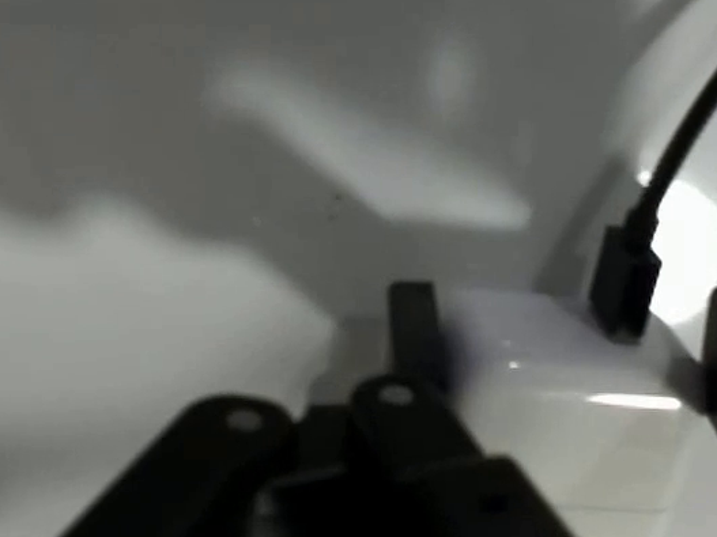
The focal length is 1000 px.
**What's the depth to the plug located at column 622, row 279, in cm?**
17.2

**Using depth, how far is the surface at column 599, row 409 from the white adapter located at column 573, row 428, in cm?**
0.6

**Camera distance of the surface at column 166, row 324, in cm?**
18.0

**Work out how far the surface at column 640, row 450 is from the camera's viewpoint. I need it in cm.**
16.6

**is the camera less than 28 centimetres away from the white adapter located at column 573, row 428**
Yes.

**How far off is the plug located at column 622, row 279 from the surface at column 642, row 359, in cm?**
1.5

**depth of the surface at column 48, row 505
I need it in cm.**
19.6

